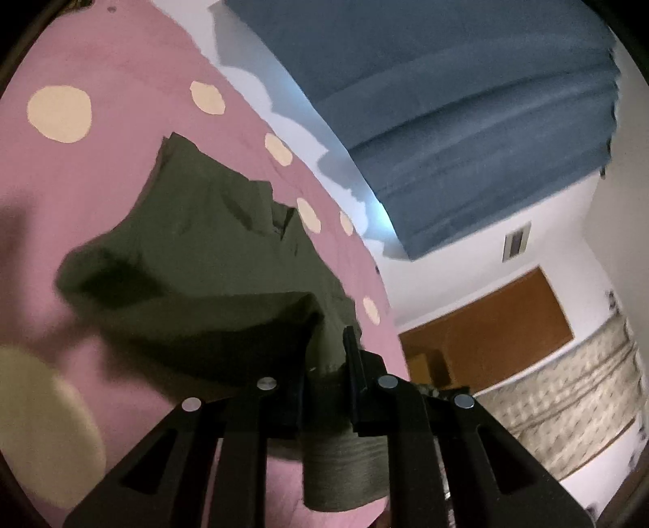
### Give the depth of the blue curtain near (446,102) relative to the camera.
65.4 cm.

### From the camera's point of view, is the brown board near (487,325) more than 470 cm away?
Nope.

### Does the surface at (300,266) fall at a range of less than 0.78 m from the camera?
Yep.

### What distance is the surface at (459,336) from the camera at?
214.8 cm.

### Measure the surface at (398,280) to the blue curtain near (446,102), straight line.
128.0 cm.

